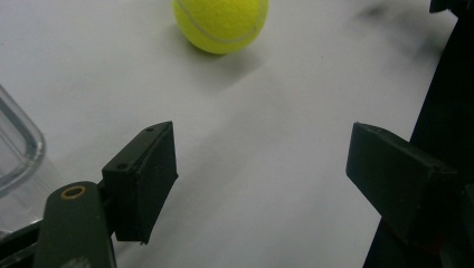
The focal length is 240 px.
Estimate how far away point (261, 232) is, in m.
0.143
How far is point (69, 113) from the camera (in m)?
0.137
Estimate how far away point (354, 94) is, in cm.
23.5
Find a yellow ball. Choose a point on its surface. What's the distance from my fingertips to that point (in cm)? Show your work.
Where the fingertips would meet: at (258, 138), depth ≈ 11.2 cm
Yellow ball: at (219, 24), depth ≈ 14.8 cm
Ahead = object depth - fingertip depth = 14.8 - 11.2 = 3.6 cm
Right of the fingertips ≈ -2.1 cm
Down from the fingertips ≈ -6.9 cm
Total distance = √(ahead² + right² + down²) = √(3.6² + (-2.1)² + (-6.9)²) = 8.1 cm
